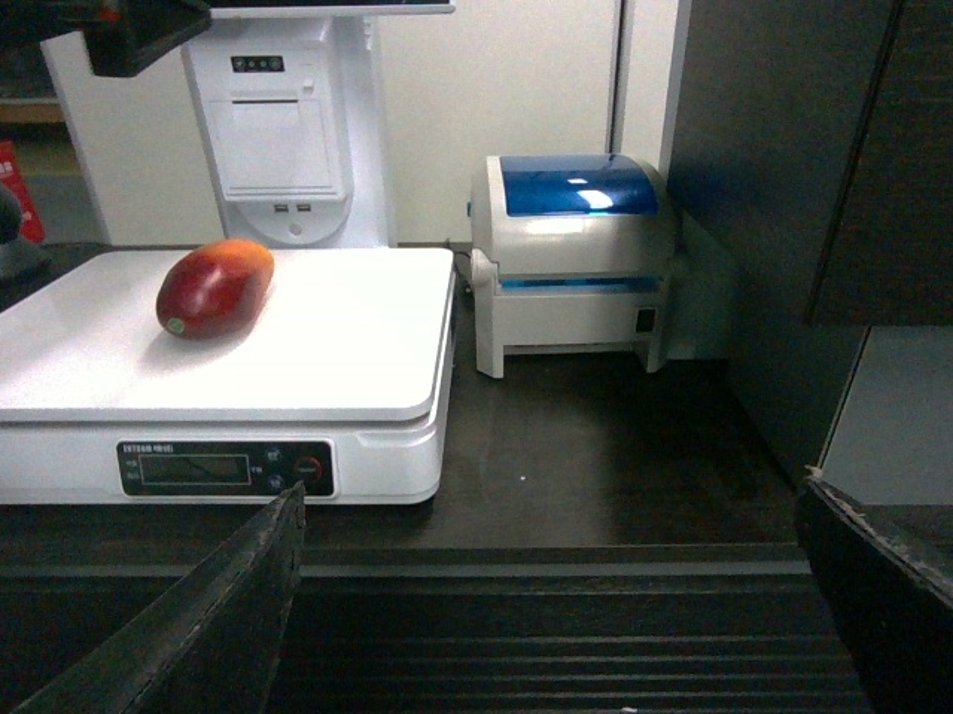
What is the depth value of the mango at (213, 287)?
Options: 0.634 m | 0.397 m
0.397 m
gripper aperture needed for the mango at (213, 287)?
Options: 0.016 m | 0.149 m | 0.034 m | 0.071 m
0.071 m
